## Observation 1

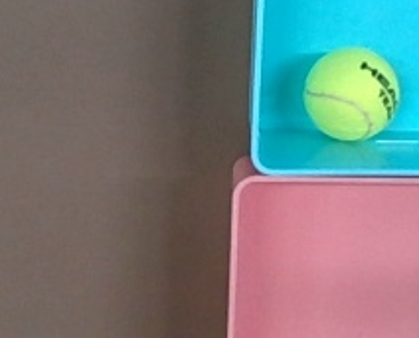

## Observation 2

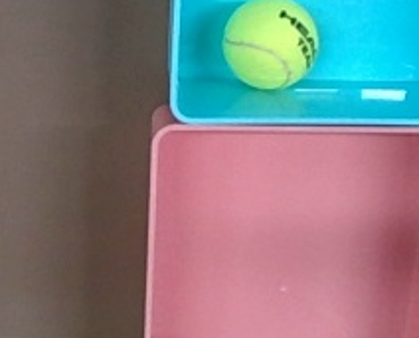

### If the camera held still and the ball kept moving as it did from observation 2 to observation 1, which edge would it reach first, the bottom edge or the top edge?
the bottom edge

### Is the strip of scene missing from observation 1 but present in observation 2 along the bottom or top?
bottom

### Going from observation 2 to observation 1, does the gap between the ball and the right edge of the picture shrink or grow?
shrink

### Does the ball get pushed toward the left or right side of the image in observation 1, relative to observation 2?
right

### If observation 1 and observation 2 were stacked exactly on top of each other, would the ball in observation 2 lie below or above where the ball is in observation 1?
above

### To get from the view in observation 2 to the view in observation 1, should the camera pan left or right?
left

